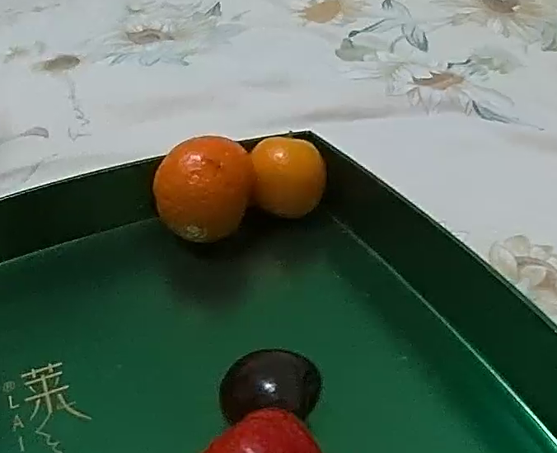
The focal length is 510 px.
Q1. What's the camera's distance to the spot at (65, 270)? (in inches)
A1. Close to 7.9 in.

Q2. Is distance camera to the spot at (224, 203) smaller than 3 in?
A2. Nope

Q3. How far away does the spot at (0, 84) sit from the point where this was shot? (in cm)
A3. Around 40.1 cm.

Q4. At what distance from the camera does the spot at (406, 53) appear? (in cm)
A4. It's about 42.9 cm away.

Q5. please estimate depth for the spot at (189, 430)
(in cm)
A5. The depth is 13.9 cm.

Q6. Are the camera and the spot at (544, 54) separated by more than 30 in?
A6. Nope

